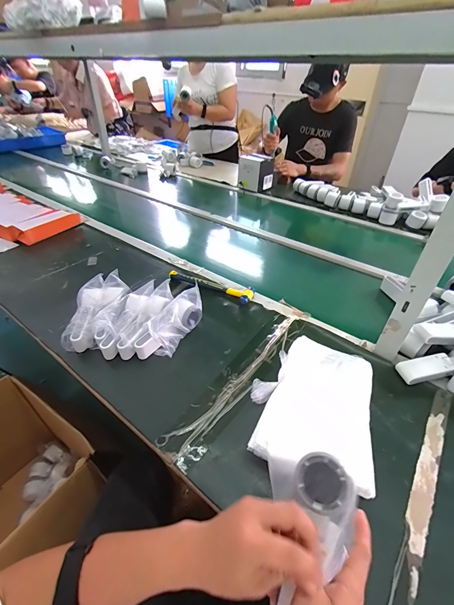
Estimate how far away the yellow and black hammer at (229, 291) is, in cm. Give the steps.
Edge pixels: (169, 278), (253, 298)
Actual size across the view ≈ 23.0 cm
Size in the image = sqrt((253 - 169)^2 + (298 - 278)^2) = 86 px
Focal length ≈ 290 px
Depth = focal length * actual size / size in the image = 290 * 23.0 / 86 = 77.6 cm
